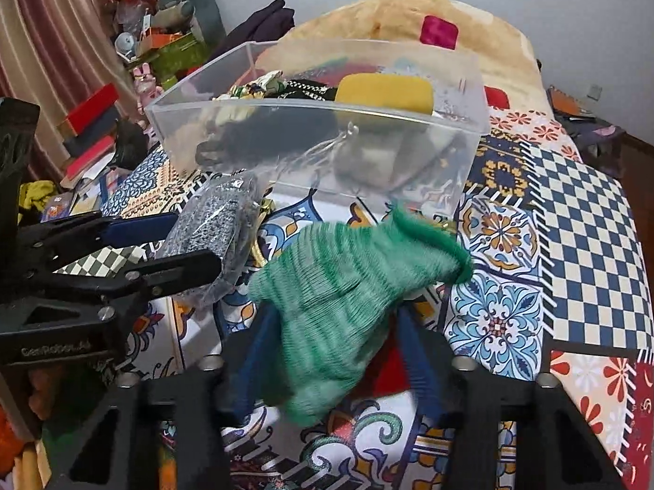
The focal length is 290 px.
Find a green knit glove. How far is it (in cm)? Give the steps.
Location: (333, 287)
Opposite edges: (290, 247), (382, 343)
Size in pixels = √((382 - 290)² + (343 - 247)²) = 133 px
Real size ≈ 5.4 cm
Distance from the camera = focal length × real size / size in pixels = 290 × 5.4 / 133 = 11.8 cm
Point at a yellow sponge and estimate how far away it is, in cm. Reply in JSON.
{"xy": [399, 92], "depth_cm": 16.4}
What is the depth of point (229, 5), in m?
1.23
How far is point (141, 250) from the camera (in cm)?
19.3
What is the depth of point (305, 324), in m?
0.11
